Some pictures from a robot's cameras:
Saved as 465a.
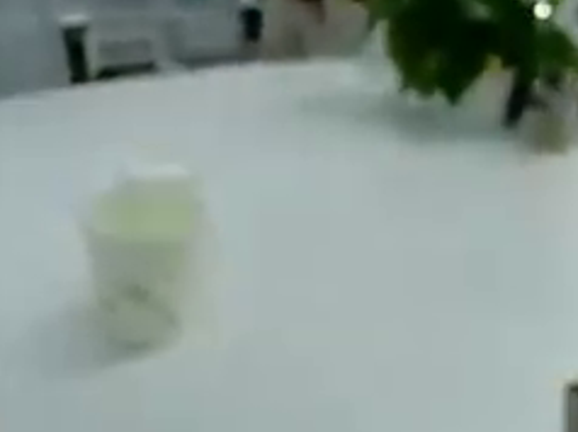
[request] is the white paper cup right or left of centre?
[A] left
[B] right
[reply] [A]
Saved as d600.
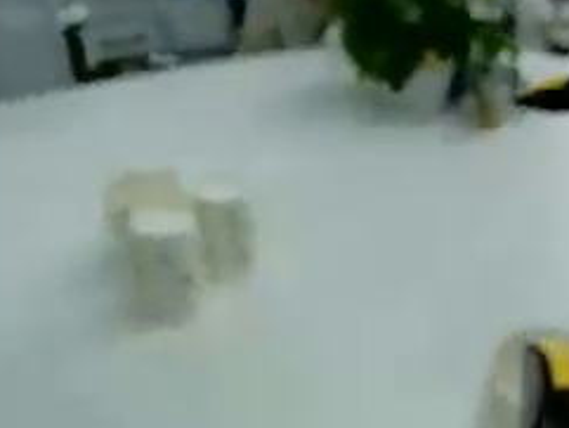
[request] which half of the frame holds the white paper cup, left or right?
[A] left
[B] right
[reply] [A]
